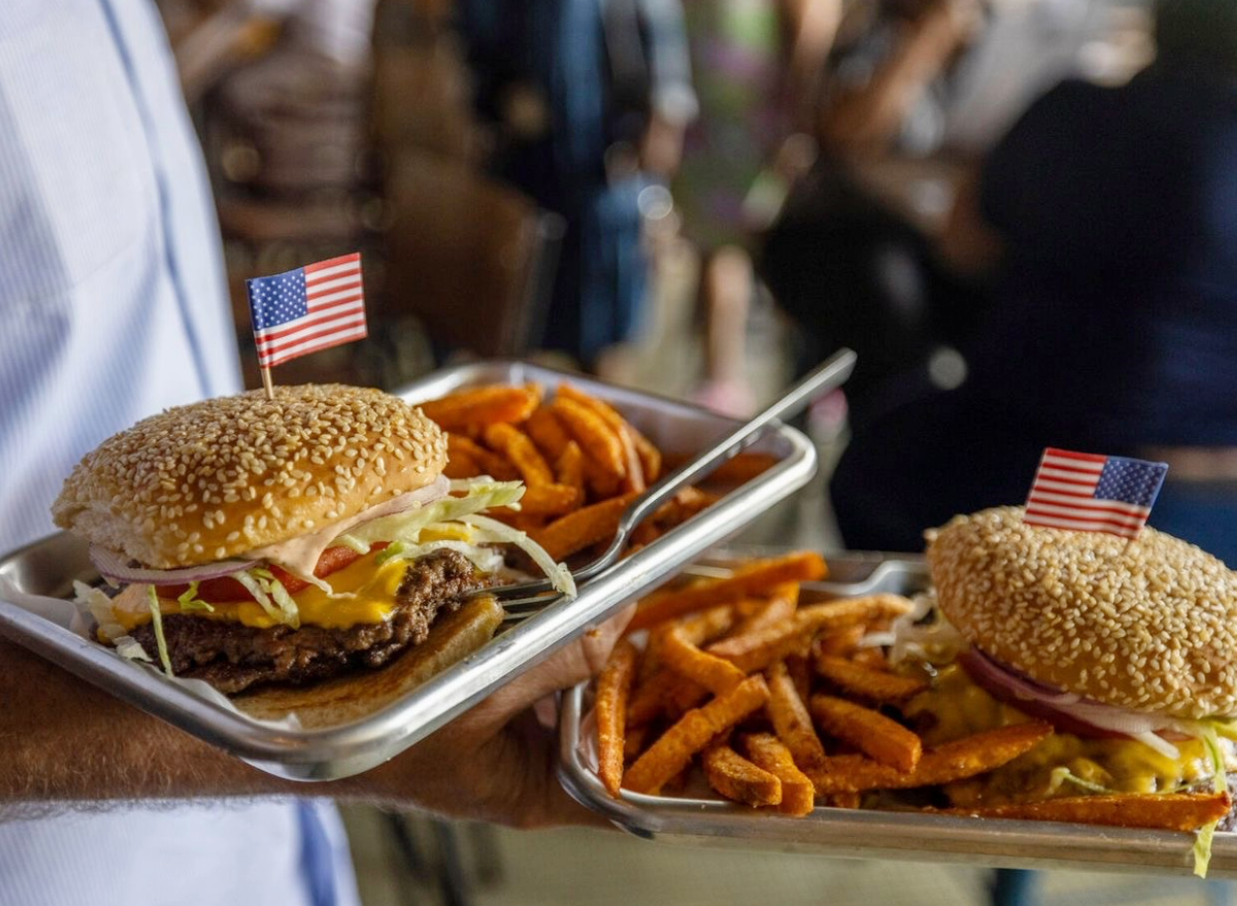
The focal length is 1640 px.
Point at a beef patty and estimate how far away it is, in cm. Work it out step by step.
Pixel: (313, 644)
Opposite edges: (172, 669), (487, 581)
Apparent size = sqrt((487 - 172)**2 + (669 - 581)**2) = 327 px
True size ~ 9.0 cm
Depth = focal length * true size / apparent size = 1640 * 9.0 / 327 = 45.1 cm
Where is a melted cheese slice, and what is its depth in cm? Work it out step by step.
Pixel: (309, 599)
Opposite edges: (116, 614), (398, 586)
Apparent size = sqrt((398 - 116)**2 + (614 - 586)**2) = 283 px
True size ~ 8.0 cm
Depth = focal length * true size / apparent size = 1640 * 8.0 / 283 = 46.4 cm
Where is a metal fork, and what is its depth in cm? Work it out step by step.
Pixel: (687, 475)
Opposite edges: (508, 613), (854, 353)
Apparent size = sqrt((854 - 508)**2 + (613 - 353)**2) = 433 px
True size ~ 13.8 cm
Depth = focal length * true size / apparent size = 1640 * 13.8 / 433 = 52.3 cm
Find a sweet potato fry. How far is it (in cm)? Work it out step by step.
Pixel: (1117, 809)
Opposite edges: (939, 812), (1231, 805)
Apparent size = sqrt((1231 - 939)**2 + (812 - 805)**2) = 292 px
True size ~ 8.5 cm
Depth = focal length * true size / apparent size = 1640 * 8.5 / 292 = 47.7 cm
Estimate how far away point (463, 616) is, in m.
0.46
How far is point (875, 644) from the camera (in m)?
0.55
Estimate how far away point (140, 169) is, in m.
0.58
